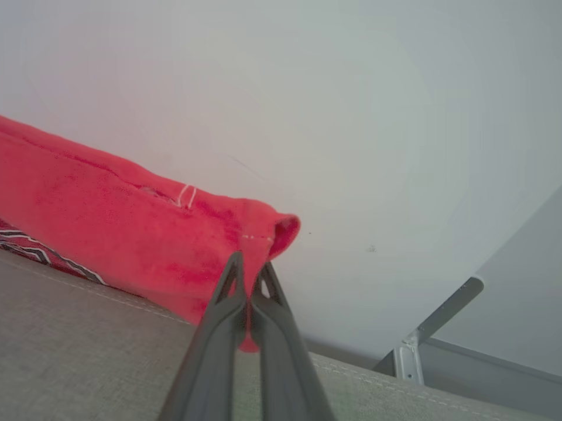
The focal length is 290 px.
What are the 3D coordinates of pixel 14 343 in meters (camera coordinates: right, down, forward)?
(-0.132, 0.066, 0.122)

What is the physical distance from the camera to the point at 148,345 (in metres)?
0.136

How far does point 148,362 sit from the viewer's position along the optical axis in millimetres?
129

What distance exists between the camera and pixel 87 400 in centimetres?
10.9

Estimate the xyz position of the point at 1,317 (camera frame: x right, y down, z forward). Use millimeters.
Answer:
(-150, 57, 132)

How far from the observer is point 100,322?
5.62 inches

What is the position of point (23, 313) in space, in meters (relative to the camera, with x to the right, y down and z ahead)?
(-0.141, 0.056, 0.136)

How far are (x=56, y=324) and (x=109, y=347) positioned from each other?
0.035m

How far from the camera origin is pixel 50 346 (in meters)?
0.124

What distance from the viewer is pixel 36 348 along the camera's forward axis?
0.400 feet

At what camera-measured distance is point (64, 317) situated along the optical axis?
0.139m

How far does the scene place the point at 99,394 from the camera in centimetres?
11.1

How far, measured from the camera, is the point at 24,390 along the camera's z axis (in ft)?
0.346
